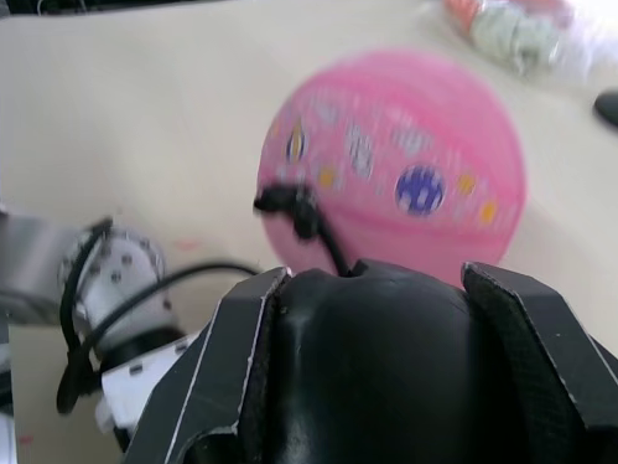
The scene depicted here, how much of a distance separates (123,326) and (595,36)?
24.73 inches

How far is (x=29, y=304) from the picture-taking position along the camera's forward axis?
0.278 meters

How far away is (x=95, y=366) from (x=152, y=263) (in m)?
0.065

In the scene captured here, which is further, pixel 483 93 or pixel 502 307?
pixel 483 93

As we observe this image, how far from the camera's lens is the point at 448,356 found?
69 mm

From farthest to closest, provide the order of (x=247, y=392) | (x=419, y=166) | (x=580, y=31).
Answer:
(x=580, y=31)
(x=419, y=166)
(x=247, y=392)

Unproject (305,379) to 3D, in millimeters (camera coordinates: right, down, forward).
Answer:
(0, 20, 67)

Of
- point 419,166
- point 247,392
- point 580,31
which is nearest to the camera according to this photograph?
point 247,392

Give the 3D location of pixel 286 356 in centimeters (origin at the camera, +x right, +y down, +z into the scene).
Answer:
(-0.3, 1.8, 7.0)

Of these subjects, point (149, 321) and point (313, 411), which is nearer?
point (313, 411)

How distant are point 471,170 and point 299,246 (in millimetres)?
106

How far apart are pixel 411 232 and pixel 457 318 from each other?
0.621 ft

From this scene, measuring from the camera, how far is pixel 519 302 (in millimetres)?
69

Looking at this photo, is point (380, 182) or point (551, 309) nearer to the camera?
point (551, 309)

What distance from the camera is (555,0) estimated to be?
0.677 meters

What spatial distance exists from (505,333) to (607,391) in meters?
0.017

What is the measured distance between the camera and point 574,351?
6.0 centimetres

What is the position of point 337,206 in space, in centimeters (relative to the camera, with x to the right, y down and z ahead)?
(1.6, -1.4, 26.5)

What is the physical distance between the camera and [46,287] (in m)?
0.278

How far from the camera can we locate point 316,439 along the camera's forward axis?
0.207 feet

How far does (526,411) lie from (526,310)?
14 millimetres

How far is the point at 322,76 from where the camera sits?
0.297 metres

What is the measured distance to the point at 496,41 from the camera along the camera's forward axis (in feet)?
2.086
